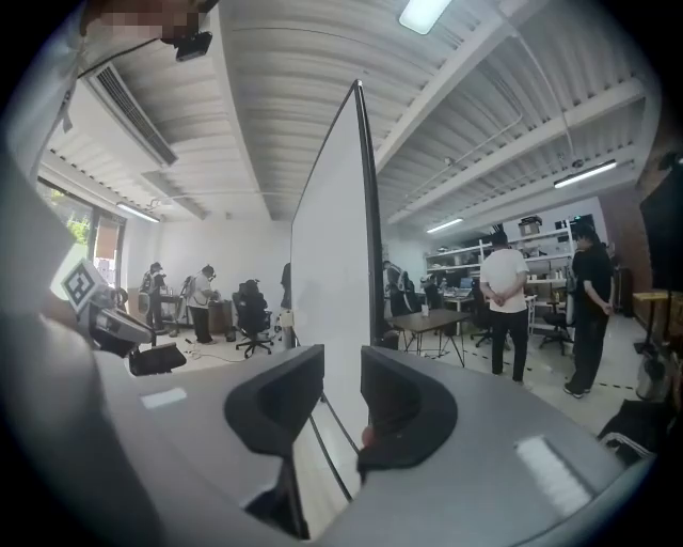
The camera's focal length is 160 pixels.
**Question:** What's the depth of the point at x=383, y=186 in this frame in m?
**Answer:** roughly 2.7 meters

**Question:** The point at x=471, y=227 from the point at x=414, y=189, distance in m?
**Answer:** roughly 2.3 meters

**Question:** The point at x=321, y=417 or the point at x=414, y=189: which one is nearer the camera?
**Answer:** the point at x=321, y=417

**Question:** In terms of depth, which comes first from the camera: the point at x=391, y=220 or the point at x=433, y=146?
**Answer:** the point at x=433, y=146

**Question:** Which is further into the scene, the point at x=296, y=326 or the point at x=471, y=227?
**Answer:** the point at x=471, y=227

